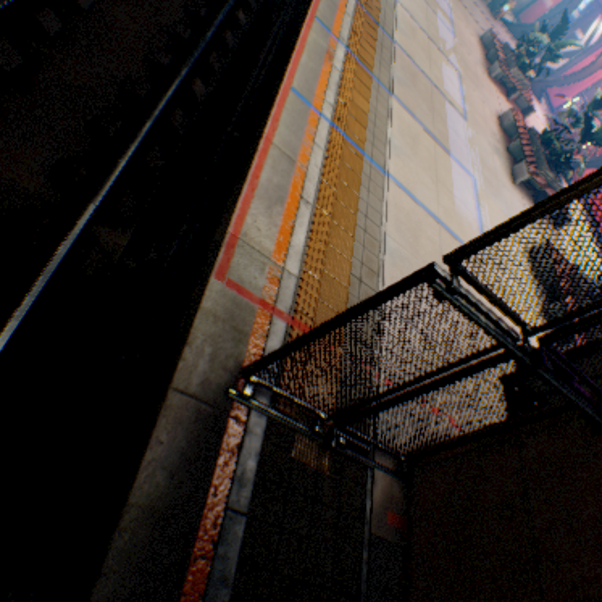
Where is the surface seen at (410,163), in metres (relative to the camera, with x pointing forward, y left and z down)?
(10.25, -2.30, -2.88)

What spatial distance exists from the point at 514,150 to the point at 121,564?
1613 centimetres

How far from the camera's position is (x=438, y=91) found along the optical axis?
540 inches

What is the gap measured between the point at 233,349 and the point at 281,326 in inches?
29.4

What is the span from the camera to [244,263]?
598 cm

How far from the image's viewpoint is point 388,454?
6.23m

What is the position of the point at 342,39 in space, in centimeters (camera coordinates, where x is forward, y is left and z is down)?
(1064, -93, -572)

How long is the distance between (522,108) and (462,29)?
166 inches

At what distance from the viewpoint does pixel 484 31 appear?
23374 mm

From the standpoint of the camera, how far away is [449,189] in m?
11.1

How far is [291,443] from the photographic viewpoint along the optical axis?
17.7ft

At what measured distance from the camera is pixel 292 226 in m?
6.84

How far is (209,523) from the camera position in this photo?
4542 mm

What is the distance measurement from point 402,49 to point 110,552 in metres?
13.2

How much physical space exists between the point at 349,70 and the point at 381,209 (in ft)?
11.6

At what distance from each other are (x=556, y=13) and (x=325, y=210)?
109 ft

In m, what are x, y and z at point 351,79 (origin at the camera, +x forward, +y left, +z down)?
(10.02, -1.04, -4.53)

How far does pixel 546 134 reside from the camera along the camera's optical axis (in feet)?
52.5
